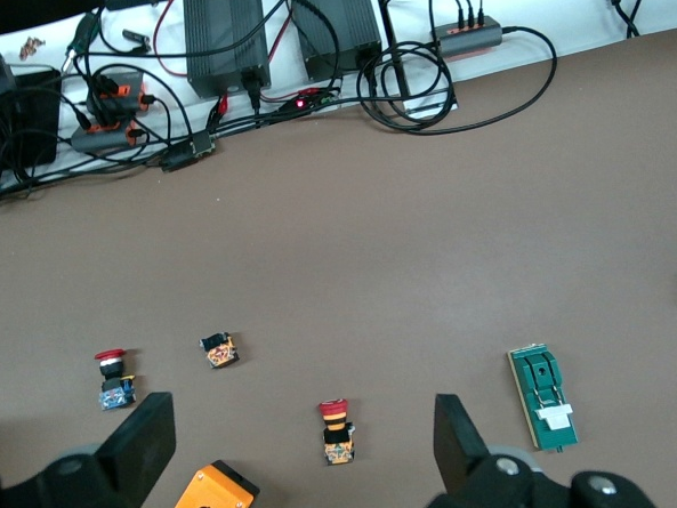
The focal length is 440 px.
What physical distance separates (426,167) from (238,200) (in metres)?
0.284

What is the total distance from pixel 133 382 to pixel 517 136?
656 mm

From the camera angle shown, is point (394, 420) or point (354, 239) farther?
point (354, 239)

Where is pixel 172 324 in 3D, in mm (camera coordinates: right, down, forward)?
(-239, 102, 637)

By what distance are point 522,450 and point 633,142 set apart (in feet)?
1.481

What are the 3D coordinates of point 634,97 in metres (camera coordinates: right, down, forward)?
(0.429, -0.227, 0.634)

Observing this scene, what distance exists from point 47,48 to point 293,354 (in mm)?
695

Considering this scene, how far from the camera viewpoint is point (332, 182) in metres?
0.658

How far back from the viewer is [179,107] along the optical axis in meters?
0.714

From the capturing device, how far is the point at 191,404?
607mm

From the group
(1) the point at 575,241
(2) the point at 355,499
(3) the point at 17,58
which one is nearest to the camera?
(2) the point at 355,499

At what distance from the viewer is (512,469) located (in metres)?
0.103

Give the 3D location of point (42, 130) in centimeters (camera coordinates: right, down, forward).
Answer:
(-47.9, -20.0, 71.6)

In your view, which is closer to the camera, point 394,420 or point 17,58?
point 394,420

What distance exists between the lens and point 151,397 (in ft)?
0.469

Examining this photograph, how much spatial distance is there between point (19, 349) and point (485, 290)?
2.244 ft

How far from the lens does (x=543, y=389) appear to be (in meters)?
0.528

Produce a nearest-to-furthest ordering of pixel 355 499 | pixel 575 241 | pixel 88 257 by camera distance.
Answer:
1. pixel 355 499
2. pixel 575 241
3. pixel 88 257

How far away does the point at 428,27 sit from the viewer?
703 millimetres

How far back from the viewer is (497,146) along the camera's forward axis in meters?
0.641

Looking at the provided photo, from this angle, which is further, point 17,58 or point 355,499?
point 17,58

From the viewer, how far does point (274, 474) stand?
0.573m

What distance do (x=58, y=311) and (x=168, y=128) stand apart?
325 mm
